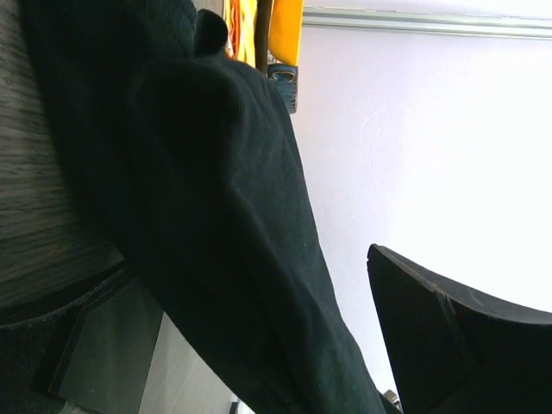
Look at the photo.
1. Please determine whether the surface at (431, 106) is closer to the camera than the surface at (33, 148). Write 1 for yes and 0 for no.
0
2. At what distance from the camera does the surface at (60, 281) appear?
109 millimeters
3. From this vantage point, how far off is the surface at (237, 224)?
100 millimeters
